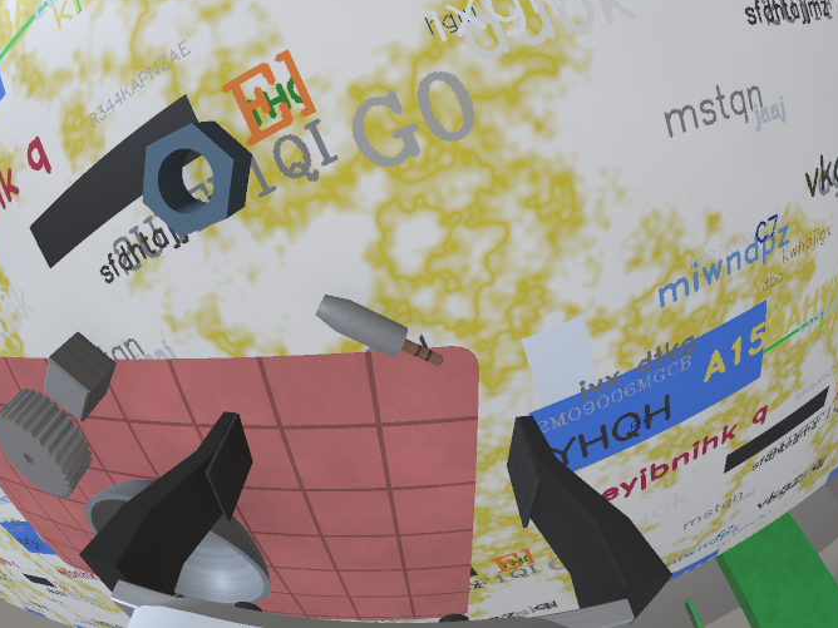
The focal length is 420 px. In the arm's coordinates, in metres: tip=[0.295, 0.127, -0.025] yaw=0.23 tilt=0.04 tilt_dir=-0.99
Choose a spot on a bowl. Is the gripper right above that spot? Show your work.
Bowl: pixel (208, 560)
Where the gripper would land: (377, 414)
Offset right in the image ≈ -0.095 m
Offset up in the image ≈ -0.103 m
Image right, in the arm's axes = (cos(yaw), sin(yaw)) = (cos(0.23), sin(0.23)) = (0.974, 0.228)
Image up, in the arm's axes = (-sin(yaw), cos(yaw)) = (-0.228, 0.974)
Move = offset right × image right + offset up × image up = -0.095 × (0.974, 0.228) + (-0.103) × (-0.228, 0.974) = (-0.069, -0.122) m
Target = tip + move = (0.295, 0.127) + (-0.069, -0.122) = (0.226, 0.005) m
Distance to move = √((-0.069)² + (-0.122)²) = 0.140 m
Lined up (within 0.02 m)? 0.140 ≥ 0.02, so no
